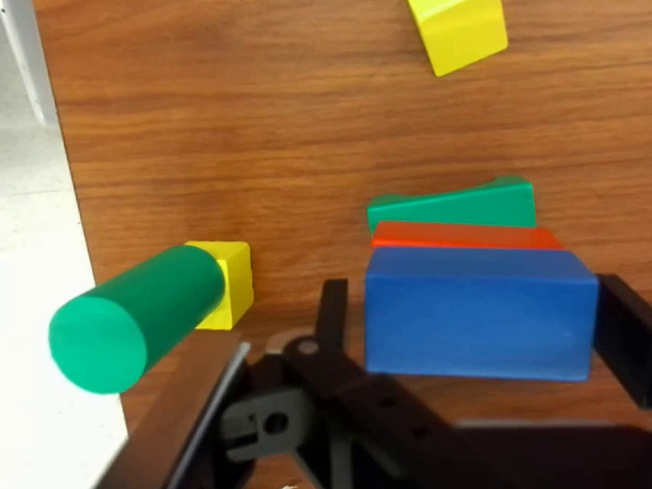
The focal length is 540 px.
The camera's distance to the yellow block seen at (236, 285) comes out to 0.218 m.
Width-wise, the green cylinder seen at (135, 315) comes in at 0.029 m.
The maximum extent of the green cylinder seen at (135, 315) is roughly 0.065 m.
The distance from the camera to the orange-red block seen at (463, 234) is 0.176 m.
Straight-line distance, the green cylinder seen at (135, 315) to the yellow block seen at (236, 285): 0.070 m.
